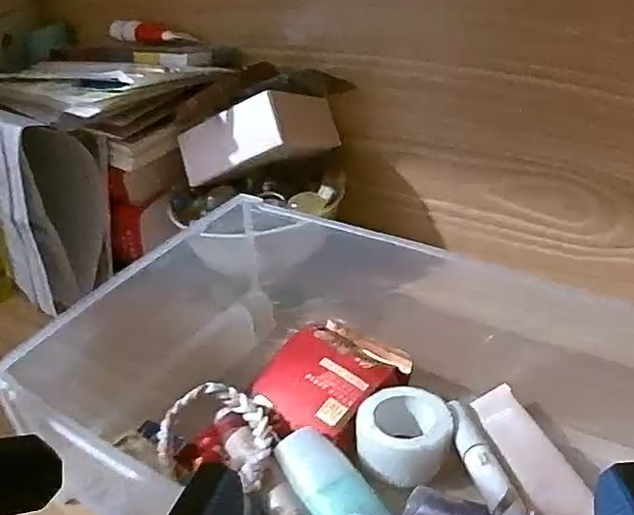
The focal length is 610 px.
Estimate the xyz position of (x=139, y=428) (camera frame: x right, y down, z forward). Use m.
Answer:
(-0.085, 0.077, 0.268)

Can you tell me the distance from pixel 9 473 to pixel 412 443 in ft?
0.51

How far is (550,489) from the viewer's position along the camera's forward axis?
19.9cm

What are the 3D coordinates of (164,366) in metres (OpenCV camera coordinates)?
(-0.075, 0.051, 0.284)

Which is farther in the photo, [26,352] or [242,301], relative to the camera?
[242,301]

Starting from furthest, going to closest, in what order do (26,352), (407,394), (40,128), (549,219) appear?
1. (549,219)
2. (40,128)
3. (407,394)
4. (26,352)

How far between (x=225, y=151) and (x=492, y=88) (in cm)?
15.6

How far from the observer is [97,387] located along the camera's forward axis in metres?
0.25

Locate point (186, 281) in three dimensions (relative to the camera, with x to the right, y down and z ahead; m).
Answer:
(-0.063, 0.010, 0.290)

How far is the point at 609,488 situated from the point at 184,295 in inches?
8.97

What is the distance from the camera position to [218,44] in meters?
0.41

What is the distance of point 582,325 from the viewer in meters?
0.23

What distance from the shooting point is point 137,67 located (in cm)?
33.4

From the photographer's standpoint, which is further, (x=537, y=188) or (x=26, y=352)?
(x=537, y=188)

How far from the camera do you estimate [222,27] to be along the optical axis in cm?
40.3

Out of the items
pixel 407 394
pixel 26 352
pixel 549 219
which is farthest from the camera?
pixel 549 219

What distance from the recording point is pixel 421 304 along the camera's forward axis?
0.910 ft

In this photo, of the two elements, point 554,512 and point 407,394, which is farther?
point 407,394

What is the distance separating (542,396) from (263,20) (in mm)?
291

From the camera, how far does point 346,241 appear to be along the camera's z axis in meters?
0.29

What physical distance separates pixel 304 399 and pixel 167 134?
0.19 metres

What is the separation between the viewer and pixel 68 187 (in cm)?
34.5

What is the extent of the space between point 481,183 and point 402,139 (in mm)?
56
